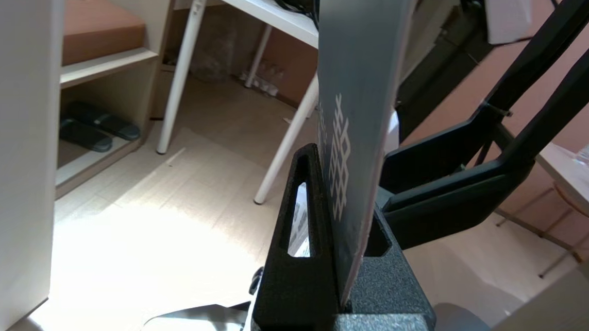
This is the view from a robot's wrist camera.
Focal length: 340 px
the point at (263, 102) depth from viewpoint - 2.2 metres.
the point at (284, 68) depth estimate - 2.2 metres.
distance camera to the point at (103, 6) - 1.1 metres.
closest between the point at (463, 206) and the point at (490, 113) - The point at (463, 206).
depth order the point at (161, 189) vs the point at (279, 128) - farther - The point at (279, 128).
3D dist the point at (490, 113) to the point at (263, 102) - 2.0 metres.
